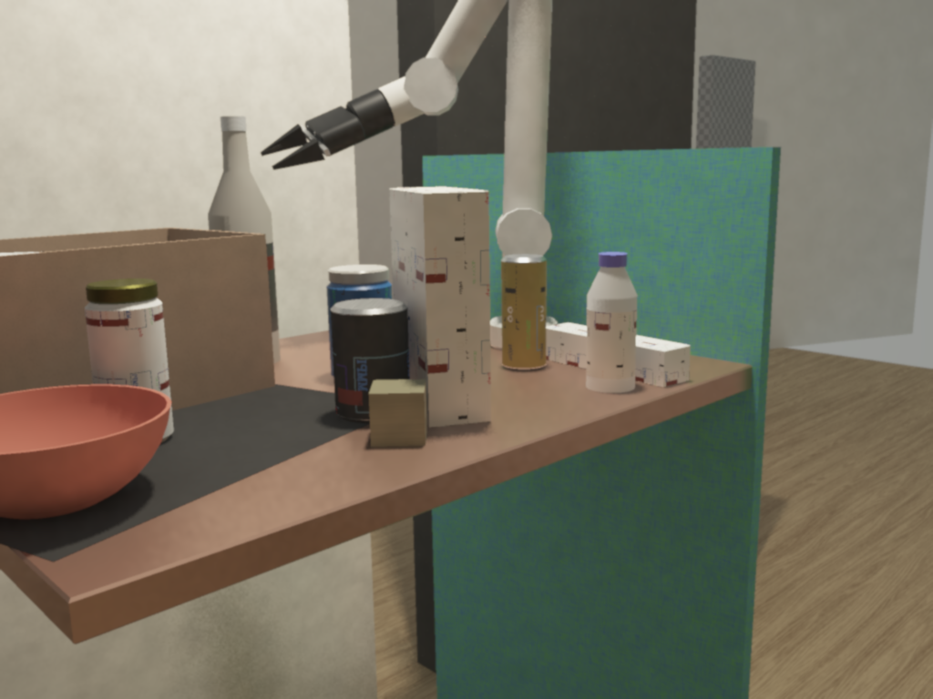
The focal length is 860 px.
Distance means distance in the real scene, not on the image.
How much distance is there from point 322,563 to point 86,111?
889 mm

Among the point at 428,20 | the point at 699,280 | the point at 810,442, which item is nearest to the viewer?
the point at 699,280

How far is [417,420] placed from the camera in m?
0.753

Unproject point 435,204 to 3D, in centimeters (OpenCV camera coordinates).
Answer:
(-2.8, -12.9, 76.7)

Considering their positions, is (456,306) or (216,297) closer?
(456,306)

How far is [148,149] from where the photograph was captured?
1292 millimetres

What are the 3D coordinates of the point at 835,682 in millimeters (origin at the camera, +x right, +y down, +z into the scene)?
(802, 723, 1877)

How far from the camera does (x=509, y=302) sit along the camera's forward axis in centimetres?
100.6

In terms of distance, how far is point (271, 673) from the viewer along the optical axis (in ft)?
5.207

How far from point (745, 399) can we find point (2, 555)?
31.58 inches

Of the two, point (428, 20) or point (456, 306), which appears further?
point (428, 20)

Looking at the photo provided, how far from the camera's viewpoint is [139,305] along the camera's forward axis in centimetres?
73.9

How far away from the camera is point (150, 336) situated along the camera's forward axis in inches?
29.43

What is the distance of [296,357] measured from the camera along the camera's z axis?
1117mm

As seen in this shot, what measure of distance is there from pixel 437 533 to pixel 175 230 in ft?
2.397

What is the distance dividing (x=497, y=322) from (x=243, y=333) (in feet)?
1.154

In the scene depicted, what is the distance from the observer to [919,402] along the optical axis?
399.1cm
